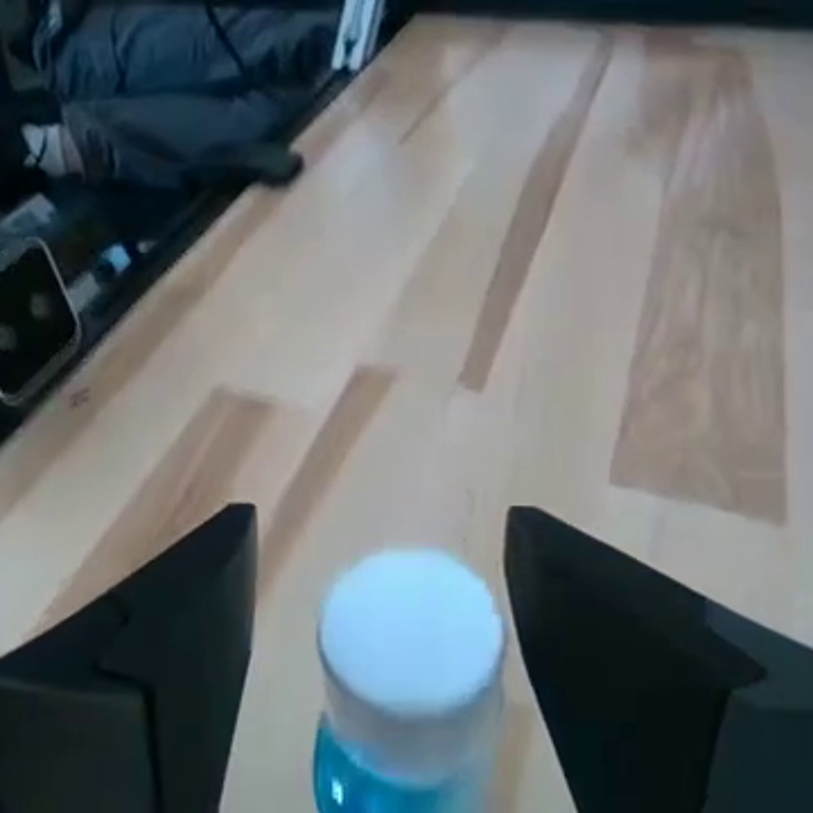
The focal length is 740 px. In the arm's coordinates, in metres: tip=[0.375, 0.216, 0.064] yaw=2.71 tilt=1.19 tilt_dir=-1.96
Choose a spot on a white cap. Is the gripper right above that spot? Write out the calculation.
White cap: pixel (414, 637)
Going straight down, the gripper lands at: (394, 750)
Offset right in the picture ≈ 0.002 m
Offset up in the picture ≈ -0.024 m (measured parallel to the ground, though from here the point appears above the landing spot)
Picture right, in the arm's axes = (cos(yaw), sin(yaw)) = (cos(2.71), sin(2.71)) = (-0.908, 0.418)
Picture up, in the arm's axes = (-sin(yaw), cos(yaw)) = (-0.418, -0.908)
Move = offset right · picture right + offset up · picture up = 0.002 · (-0.908, 0.418) + (-0.024) · (-0.418, -0.908) = (0.008, 0.023) m
New position = tip + move = (0.375, 0.216) + (0.008, 0.023) = (0.383, 0.239) m
Length of the move = √(0.008² + 0.023²) = 0.024 m
Lined up (within 0.02 m)? 0.024 ≥ 0.02, so no
